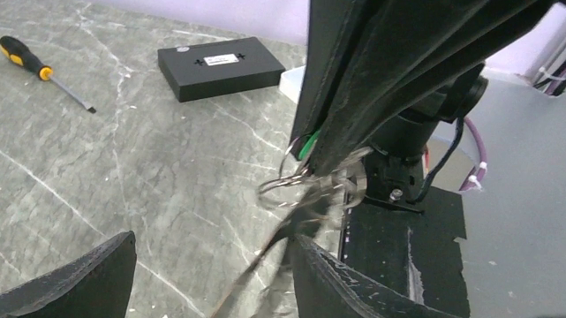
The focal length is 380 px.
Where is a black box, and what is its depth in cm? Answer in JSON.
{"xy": [217, 69], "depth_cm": 52.3}
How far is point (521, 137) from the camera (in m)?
0.515
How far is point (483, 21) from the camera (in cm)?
9.2
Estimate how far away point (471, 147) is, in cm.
49.0
